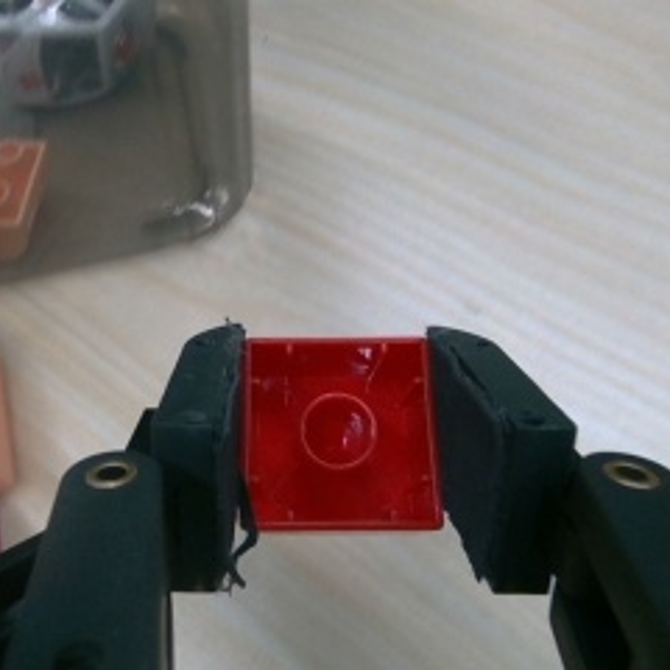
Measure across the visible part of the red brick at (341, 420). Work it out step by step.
Actual size: about 3.1 cm
Opposite edges: (341, 339), (341, 529)
Size in pixels = 529 - 339 = 190 px
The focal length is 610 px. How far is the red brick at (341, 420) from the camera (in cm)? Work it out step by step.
Depth = focal length * actual size / size in pixels = 610 * 3.1 / 190 = 10.0 cm
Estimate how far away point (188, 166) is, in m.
0.209
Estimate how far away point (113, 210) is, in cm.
20.0
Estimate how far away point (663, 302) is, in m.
0.180
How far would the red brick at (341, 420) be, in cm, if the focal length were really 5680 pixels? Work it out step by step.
Depth = focal length * actual size / size in pixels = 5680 * 3.1 / 190 = 92.7 cm
